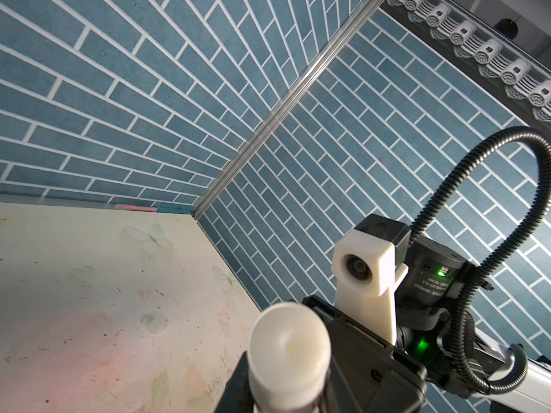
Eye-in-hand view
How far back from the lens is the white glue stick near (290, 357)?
About 2.4 inches
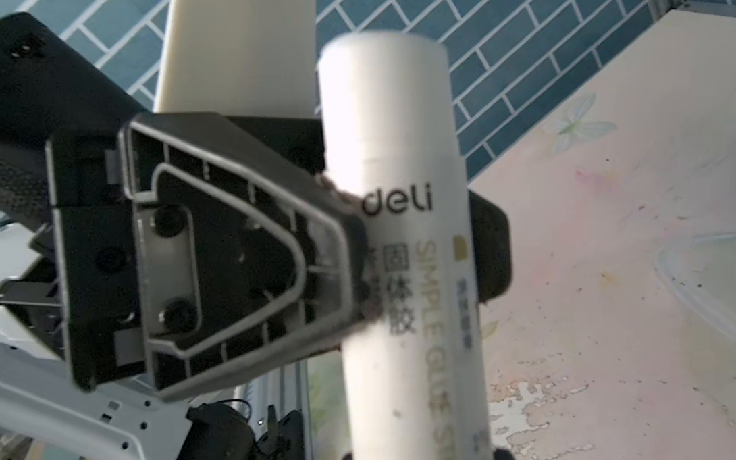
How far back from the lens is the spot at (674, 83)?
About 20.2 inches
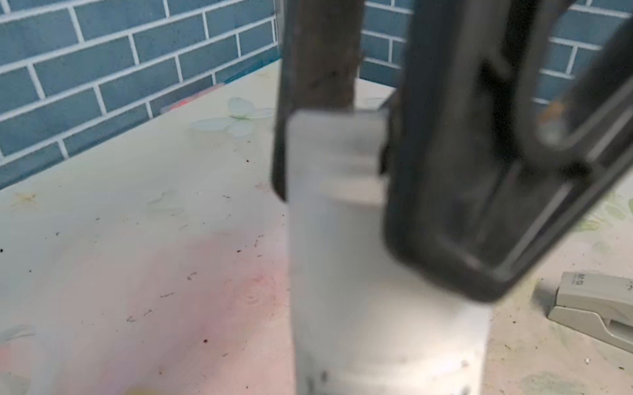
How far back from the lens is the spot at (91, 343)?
About 13.3 inches
